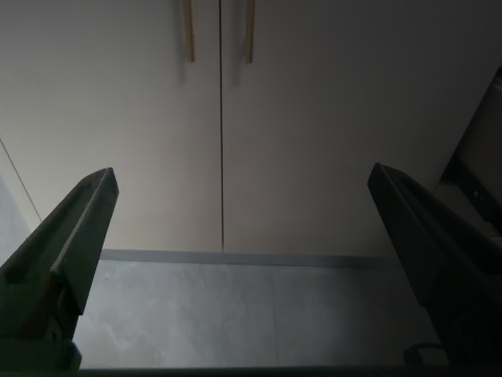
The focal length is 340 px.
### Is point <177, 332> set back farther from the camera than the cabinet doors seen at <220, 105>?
Yes.

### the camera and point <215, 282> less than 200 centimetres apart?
Yes.

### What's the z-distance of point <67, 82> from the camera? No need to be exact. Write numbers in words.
Fifty-one centimetres.

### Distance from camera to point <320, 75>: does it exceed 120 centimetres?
No.

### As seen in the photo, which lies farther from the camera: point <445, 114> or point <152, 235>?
Point <152, 235>.

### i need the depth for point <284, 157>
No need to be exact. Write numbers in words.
Sixty-one centimetres.

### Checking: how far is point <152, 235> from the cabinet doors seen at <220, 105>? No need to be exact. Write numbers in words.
Thirty-five centimetres.

